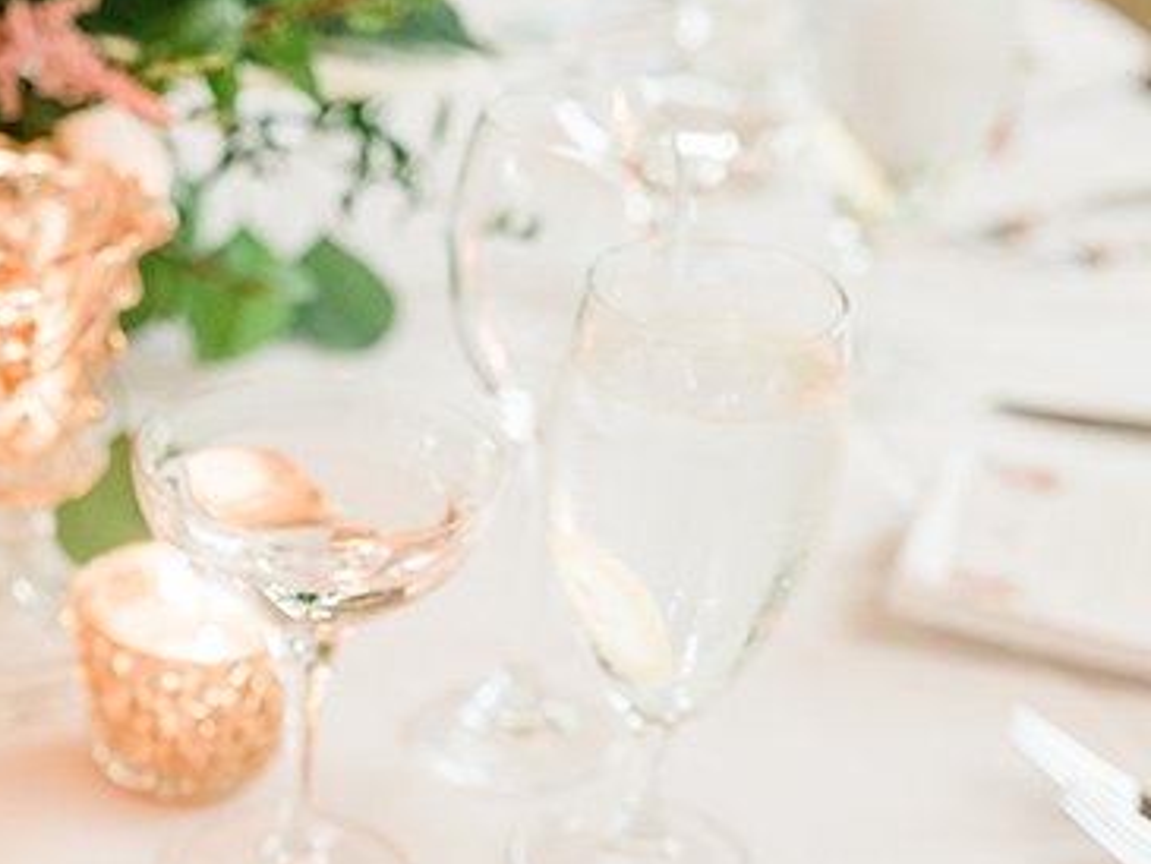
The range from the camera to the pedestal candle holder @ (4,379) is 38 inches.
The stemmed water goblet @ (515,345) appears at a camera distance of 38 inches.
